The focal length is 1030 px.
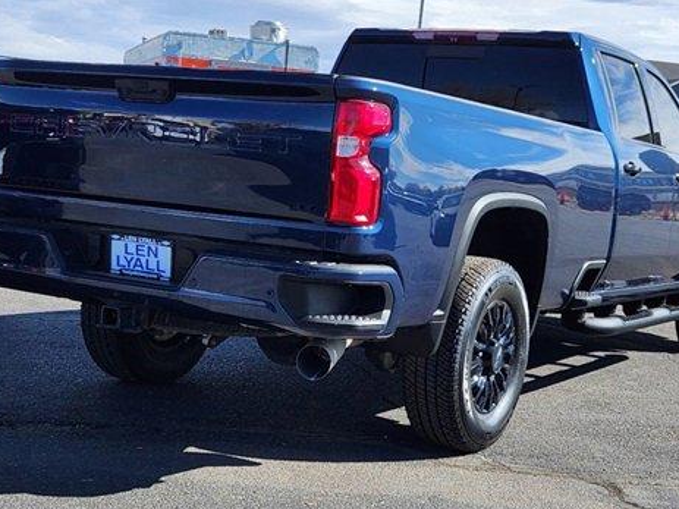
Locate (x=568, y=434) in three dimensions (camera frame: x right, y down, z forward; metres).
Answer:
(1.18, 0.93, 5.28)

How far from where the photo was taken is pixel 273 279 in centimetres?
386

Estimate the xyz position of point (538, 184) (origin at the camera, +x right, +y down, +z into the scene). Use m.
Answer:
(0.95, -0.34, 4.90)

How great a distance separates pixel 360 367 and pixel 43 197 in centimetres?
264

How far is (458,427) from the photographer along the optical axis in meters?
4.57

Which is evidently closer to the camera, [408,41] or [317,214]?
[317,214]

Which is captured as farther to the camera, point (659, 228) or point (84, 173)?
point (659, 228)

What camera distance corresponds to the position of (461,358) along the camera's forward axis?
4472 millimetres

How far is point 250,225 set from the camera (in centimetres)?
394

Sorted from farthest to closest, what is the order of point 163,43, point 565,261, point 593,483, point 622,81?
1. point 163,43
2. point 622,81
3. point 565,261
4. point 593,483

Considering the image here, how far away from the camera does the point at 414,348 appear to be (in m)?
4.28

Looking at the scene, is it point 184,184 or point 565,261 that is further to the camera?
point 565,261

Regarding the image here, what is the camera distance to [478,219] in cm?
447

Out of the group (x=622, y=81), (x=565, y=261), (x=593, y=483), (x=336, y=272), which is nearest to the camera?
(x=336, y=272)

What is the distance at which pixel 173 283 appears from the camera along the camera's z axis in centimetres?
412

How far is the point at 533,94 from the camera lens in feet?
19.8

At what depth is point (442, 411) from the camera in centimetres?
452

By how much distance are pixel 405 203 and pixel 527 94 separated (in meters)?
2.36

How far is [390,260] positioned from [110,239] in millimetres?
1189

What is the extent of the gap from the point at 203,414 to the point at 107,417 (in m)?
0.47

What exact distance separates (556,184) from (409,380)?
1294 mm

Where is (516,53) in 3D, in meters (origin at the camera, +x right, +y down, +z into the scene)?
(1.05, -1.18, 6.05)

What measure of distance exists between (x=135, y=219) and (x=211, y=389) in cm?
174
